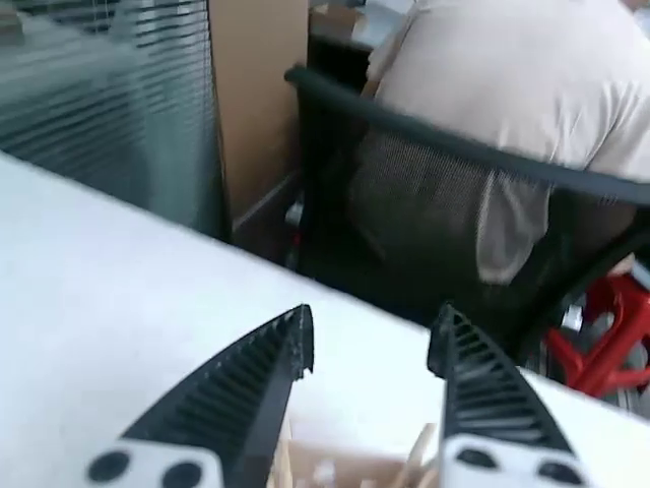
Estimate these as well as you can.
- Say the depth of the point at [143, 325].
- I'd estimate 44.0cm.
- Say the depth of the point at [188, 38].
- I'd estimate 109.1cm.
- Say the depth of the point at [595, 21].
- I'd estimate 65.0cm.
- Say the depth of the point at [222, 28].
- I'd estimate 106.3cm.
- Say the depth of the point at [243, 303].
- I'd estimate 48.1cm.
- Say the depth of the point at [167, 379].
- I'd estimate 39.9cm.
